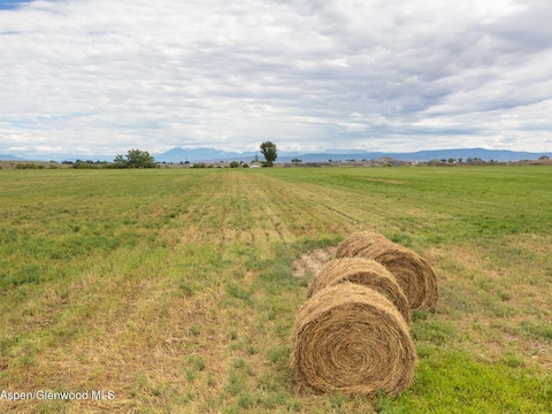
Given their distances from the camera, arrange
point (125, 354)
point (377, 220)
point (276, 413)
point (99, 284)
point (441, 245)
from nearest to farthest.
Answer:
point (276, 413) → point (125, 354) → point (99, 284) → point (441, 245) → point (377, 220)

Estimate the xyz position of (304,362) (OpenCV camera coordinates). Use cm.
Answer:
(41, 230, 606)

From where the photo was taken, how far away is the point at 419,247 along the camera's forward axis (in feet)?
48.5

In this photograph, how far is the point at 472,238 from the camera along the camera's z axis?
53.4 ft

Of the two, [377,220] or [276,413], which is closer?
[276,413]

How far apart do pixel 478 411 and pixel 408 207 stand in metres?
21.3

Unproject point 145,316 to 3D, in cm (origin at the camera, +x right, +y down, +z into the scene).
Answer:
(-274, 230, 853)

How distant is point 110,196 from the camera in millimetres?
33358

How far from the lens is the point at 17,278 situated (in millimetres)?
10569

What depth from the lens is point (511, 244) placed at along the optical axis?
15224 millimetres

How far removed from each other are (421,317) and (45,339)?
7350 millimetres

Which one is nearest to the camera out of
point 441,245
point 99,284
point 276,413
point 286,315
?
point 276,413

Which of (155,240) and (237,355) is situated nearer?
(237,355)

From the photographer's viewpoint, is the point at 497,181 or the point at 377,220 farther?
the point at 497,181

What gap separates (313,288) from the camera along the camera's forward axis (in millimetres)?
8681

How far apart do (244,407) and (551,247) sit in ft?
44.6

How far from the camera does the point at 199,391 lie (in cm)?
591

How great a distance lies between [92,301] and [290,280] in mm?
4977

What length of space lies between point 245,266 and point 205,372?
6.19 meters

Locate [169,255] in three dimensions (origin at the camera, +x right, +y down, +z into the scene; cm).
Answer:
(-361, 166, 1381)

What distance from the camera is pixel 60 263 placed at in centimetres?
1233

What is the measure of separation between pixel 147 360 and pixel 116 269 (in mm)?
5567

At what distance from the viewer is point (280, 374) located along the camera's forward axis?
642 centimetres
